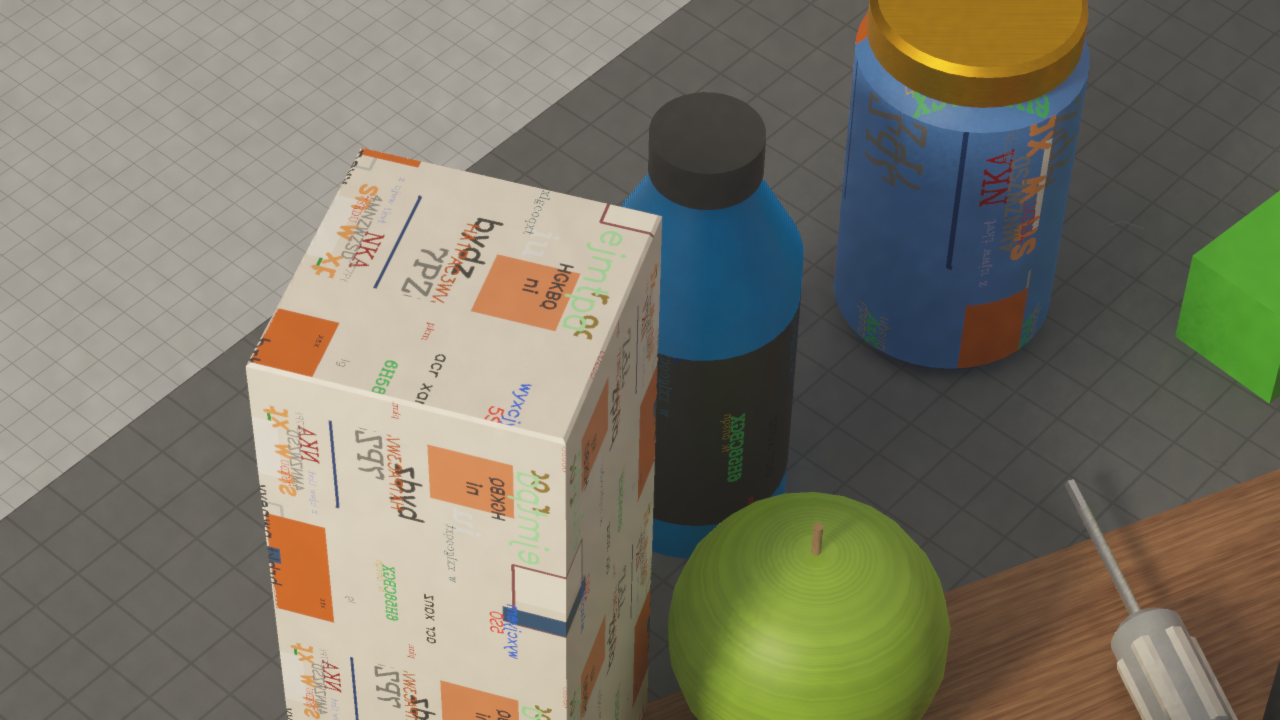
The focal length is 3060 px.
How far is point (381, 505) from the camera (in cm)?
68.1
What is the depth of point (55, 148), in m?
1.928
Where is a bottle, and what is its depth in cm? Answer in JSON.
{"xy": [718, 317], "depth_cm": 79.5}
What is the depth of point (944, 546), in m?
0.873
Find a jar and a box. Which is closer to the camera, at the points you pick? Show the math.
Jar: at (958, 173), depth ≈ 85.0 cm
Box: at (462, 451), depth ≈ 65.8 cm
Comparison: 65.8 < 85.0
Closer to the camera: box
